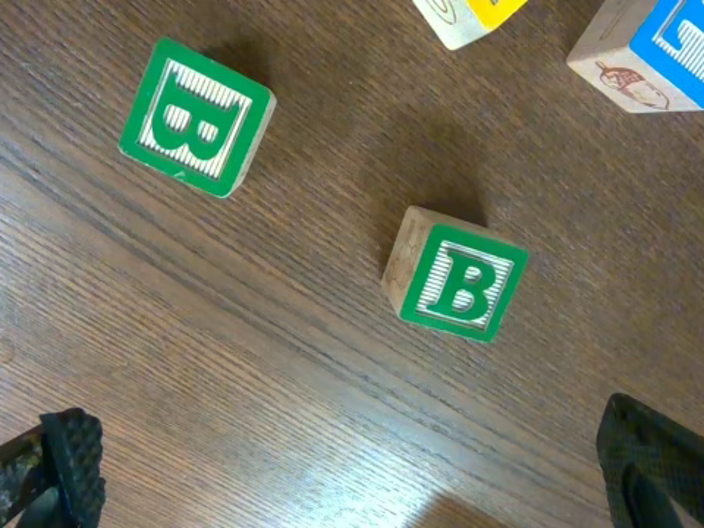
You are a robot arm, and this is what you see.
<question>Tearing strips off a print of this image starting at its bottom, which of the block at (203, 109) or the wooden cube at (462, 21) is torn away first?</question>
<answer>The block</answer>
<question>If you sort the wooden cube at (462, 21) and the block at (203, 109) by negative x ascending, which is at index 0, the wooden cube at (462, 21) or the block at (203, 109)?</question>
<answer>The wooden cube</answer>
<question>Filling the blank in 'the wooden cube at (462, 21) is to the ___ of the block at (203, 109)', which word makes it false, left or right?</question>
<answer>Left</answer>
